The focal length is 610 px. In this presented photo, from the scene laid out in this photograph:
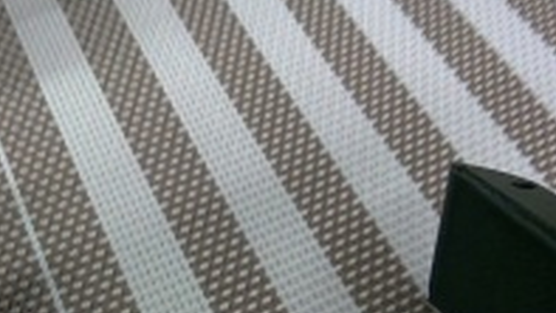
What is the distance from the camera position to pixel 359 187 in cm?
11.9

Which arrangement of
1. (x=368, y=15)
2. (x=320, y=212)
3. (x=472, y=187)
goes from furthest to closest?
1. (x=368, y=15)
2. (x=320, y=212)
3. (x=472, y=187)

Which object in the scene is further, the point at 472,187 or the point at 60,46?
the point at 60,46

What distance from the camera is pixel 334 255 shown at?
0.111 meters

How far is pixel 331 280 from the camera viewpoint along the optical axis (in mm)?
109

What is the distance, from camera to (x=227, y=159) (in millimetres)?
118

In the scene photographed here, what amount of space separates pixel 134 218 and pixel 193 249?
0.012m

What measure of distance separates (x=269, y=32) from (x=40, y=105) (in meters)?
0.051

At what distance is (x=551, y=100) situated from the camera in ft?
0.448

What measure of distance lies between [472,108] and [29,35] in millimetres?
93

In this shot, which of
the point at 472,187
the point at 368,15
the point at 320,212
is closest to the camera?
the point at 472,187

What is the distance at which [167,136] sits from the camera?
11.9cm

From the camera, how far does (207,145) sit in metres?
0.119

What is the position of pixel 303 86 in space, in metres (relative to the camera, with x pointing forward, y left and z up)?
(0.130, -0.005, 0.014)

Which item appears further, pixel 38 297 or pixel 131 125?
pixel 131 125

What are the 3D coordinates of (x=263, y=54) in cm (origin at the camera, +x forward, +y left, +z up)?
(13.3, 0.4, 2.1)

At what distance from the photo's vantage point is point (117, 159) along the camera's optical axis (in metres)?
0.114

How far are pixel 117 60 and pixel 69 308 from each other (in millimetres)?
54

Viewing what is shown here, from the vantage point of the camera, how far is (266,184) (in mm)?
116

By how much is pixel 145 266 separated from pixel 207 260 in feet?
0.036

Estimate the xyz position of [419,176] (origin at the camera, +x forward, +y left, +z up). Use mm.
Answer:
(122, -26, -4)

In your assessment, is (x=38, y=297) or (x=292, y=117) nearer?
(x=38, y=297)

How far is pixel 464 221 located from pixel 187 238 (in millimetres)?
45
